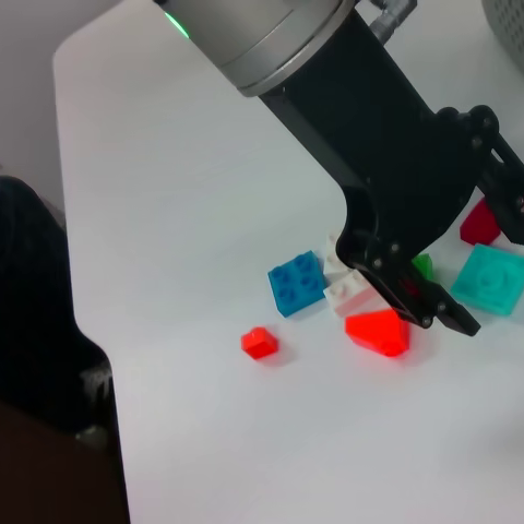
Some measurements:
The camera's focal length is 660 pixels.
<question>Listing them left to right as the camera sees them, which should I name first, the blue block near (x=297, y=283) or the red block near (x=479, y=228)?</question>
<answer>the blue block</answer>
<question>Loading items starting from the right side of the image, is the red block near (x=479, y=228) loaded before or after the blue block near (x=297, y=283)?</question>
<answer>before</answer>
